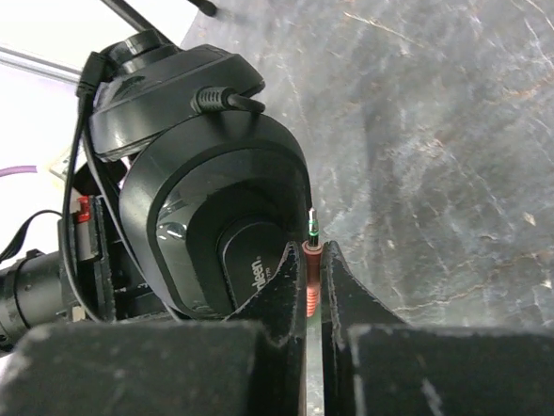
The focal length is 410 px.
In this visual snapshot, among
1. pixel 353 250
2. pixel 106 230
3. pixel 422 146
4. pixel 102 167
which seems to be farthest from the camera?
pixel 106 230

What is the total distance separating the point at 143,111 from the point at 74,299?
0.162 meters

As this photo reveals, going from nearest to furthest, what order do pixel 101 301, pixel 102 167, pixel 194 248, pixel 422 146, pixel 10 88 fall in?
pixel 194 248 < pixel 102 167 < pixel 422 146 < pixel 101 301 < pixel 10 88

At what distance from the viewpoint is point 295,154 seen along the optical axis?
14.8cm

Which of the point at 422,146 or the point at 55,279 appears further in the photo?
the point at 55,279

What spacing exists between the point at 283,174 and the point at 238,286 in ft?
0.142

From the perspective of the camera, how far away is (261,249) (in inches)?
5.76

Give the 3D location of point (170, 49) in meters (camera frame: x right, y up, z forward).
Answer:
(-0.042, 0.064, 0.167)

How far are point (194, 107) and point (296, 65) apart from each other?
8.24 inches

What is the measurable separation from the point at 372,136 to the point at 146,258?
14.4cm

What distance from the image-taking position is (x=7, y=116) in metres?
0.801

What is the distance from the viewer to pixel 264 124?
0.476 ft

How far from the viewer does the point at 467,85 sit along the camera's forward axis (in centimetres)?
17.7

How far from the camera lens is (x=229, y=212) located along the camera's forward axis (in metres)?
0.139

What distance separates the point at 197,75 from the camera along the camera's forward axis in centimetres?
14.6

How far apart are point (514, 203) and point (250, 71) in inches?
4.48

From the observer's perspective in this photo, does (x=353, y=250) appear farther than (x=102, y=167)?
Yes

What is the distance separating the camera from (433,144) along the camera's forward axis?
0.189 meters

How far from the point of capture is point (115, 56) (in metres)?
0.164

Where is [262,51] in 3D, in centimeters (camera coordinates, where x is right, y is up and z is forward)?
(-1.3, 15.4, 40.0)

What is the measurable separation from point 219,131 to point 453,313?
0.120 m

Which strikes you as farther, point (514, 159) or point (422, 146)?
point (422, 146)

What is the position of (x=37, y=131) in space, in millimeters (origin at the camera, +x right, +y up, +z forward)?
(-452, 146, 819)
